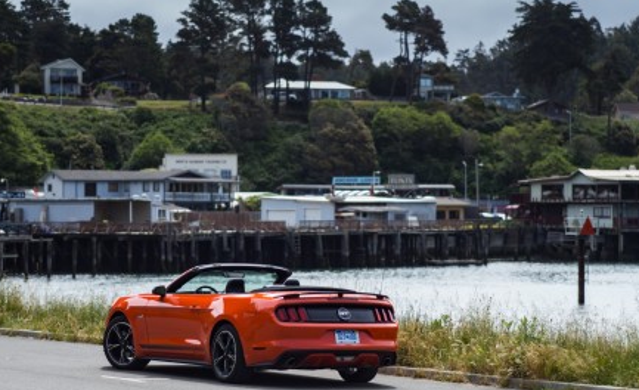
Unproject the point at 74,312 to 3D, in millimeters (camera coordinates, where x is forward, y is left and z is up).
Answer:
(28259, 4920, -2358)

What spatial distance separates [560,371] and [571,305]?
43364mm

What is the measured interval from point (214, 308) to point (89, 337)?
7212 millimetres

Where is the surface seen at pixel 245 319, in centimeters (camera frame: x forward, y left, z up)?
(1780, 93, -157)

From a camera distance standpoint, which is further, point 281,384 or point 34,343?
point 34,343

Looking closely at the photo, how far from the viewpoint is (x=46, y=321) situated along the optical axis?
27.4 meters

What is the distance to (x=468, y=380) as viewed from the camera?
19.4 meters

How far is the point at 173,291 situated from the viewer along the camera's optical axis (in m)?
19.7

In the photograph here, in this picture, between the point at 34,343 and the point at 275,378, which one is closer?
the point at 275,378

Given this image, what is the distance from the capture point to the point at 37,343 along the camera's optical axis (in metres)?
25.0

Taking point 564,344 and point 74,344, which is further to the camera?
point 74,344

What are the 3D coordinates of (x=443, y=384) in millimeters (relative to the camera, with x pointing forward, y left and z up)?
(19034, -1661, -2543)

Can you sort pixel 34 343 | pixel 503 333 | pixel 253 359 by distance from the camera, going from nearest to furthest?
1. pixel 253 359
2. pixel 503 333
3. pixel 34 343

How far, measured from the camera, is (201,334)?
61.3ft

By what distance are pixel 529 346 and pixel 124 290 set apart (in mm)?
54228

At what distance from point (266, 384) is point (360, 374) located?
4.79 ft

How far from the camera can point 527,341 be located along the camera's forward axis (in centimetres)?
1996

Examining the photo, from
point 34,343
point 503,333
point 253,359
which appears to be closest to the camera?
point 253,359

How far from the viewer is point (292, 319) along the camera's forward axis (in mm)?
17821

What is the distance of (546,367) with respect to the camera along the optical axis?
1869cm

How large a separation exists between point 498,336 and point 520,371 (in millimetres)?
1910

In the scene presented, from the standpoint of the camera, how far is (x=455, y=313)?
136 feet

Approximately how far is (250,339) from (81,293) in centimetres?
5576
